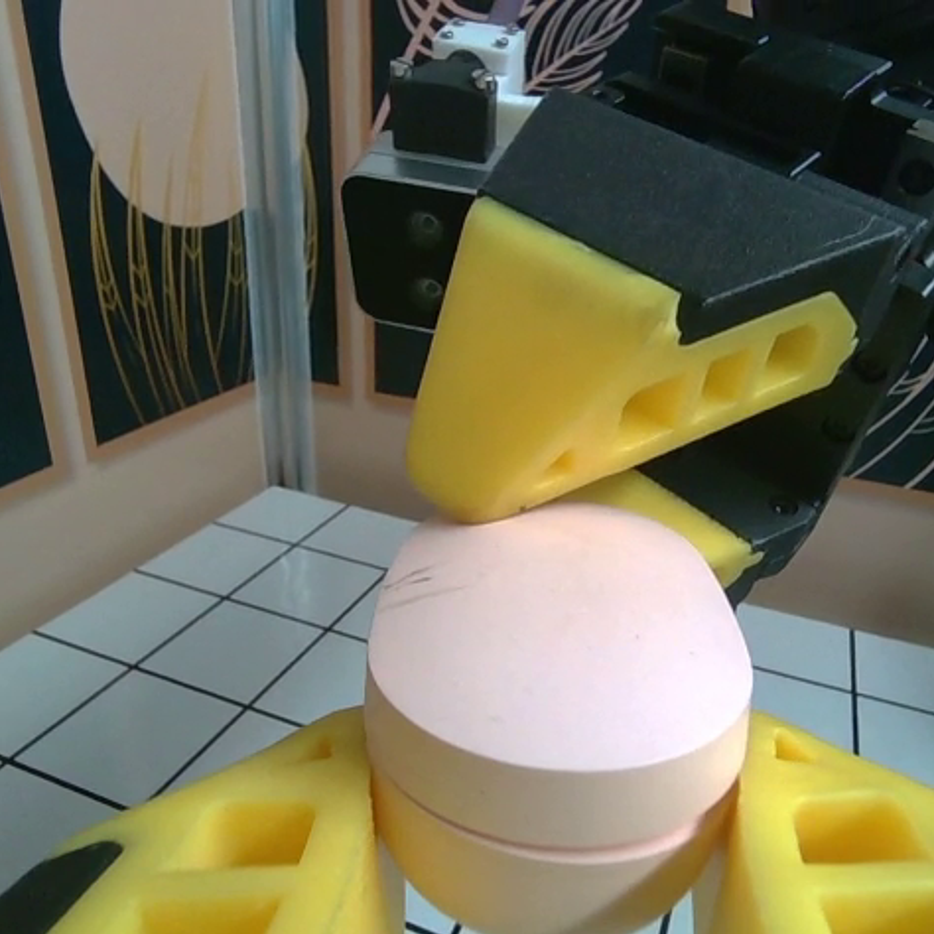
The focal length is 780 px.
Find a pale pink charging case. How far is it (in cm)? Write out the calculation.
Position in the image: (560, 674)
Edge pixels: (365, 711), (746, 736)
Apparent size = sqrt((746 - 365)^2 + (736 - 711)^2) = 382 px
Physical size: about 3.6 cm
Depth = focal length * physical size / apparent size = 780 * 3.6 / 382 = 7.4 cm
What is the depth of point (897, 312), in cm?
13.3
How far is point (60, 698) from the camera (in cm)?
52.8
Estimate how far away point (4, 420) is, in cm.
55.4
